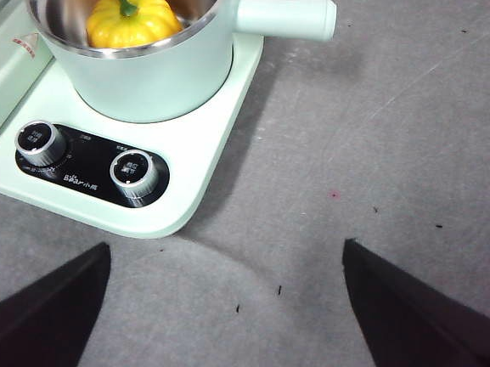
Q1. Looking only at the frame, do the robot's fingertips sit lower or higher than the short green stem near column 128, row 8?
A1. lower

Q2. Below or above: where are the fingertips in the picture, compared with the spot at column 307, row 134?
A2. below

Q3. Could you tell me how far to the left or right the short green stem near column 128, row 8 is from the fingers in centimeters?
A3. 8.1 cm left

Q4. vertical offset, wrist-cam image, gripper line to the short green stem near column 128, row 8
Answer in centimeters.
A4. 7.5 cm up

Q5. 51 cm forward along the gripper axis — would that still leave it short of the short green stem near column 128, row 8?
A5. no

